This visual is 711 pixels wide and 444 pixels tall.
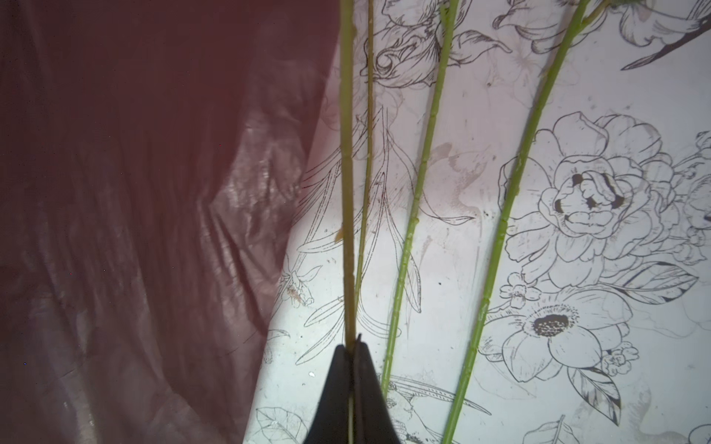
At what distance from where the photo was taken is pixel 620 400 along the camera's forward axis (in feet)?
0.563

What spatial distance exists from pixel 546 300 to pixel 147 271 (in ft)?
0.946

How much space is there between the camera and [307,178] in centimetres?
17.3

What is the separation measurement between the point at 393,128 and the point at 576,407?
0.730 feet

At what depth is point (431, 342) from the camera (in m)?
0.178

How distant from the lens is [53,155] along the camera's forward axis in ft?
0.613

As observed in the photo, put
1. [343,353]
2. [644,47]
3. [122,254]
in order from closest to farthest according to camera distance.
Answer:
[343,353]
[644,47]
[122,254]

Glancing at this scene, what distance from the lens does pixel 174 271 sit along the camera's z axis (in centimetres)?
18.8

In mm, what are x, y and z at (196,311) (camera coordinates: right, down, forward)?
(-115, 68, 189)

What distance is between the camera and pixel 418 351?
0.180 meters

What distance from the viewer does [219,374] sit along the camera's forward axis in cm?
19.2

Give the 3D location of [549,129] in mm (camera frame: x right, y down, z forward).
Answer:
(128, -52, 159)

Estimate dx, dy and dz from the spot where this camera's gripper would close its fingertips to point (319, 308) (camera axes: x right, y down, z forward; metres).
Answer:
(-0.020, 0.012, 0.088)

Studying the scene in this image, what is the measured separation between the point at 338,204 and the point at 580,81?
168 millimetres

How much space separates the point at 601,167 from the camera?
0.521ft

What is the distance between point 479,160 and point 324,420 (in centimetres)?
16.0

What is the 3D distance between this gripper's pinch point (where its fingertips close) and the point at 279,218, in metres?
0.108

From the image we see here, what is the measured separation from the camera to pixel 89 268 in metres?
0.193

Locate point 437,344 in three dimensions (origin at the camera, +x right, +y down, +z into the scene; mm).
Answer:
(63, 86, 178)

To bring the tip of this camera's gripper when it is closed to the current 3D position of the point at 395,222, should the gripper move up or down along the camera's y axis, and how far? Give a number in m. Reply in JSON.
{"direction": "up", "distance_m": 0.046}

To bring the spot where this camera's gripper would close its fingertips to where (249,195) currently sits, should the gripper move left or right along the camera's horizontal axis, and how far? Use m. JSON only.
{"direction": "left", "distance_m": 0.070}

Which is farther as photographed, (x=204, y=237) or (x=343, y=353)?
(x=204, y=237)

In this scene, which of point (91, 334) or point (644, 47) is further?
point (91, 334)

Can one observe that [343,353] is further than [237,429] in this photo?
No

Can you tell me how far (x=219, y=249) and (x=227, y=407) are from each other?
117 mm

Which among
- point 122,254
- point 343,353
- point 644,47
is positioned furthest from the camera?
point 122,254

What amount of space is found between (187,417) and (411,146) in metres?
0.260
